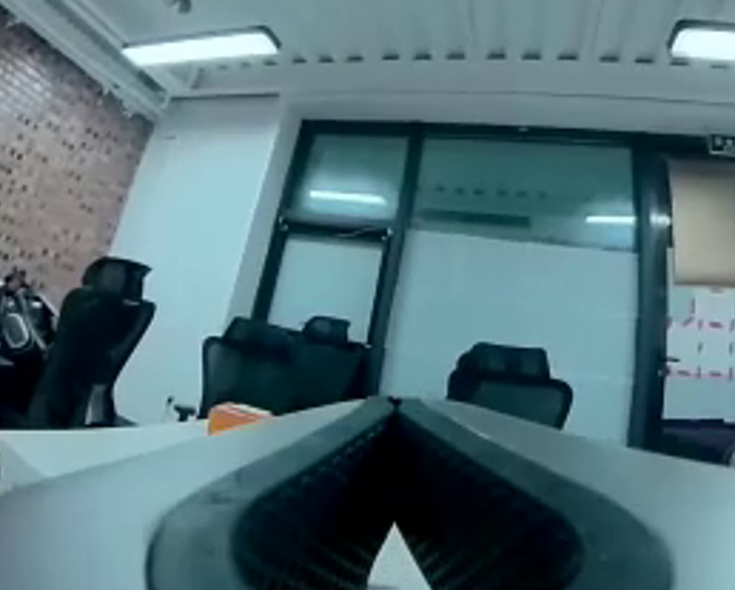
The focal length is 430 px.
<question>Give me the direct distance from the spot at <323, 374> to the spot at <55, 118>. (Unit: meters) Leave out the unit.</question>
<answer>2.53</answer>
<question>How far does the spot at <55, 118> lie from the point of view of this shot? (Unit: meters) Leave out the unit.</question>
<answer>2.47</answer>
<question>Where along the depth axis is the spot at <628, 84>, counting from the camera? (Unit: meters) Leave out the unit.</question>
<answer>2.12</answer>
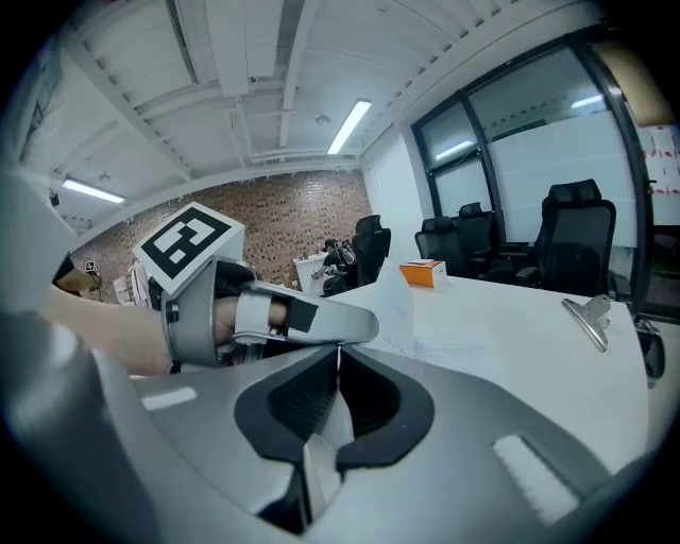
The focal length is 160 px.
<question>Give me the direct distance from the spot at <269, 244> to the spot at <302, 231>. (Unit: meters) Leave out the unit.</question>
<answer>0.63</answer>
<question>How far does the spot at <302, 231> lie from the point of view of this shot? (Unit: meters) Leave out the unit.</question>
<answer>2.83</answer>
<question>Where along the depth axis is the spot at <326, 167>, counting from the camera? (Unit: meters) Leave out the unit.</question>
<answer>2.81</answer>
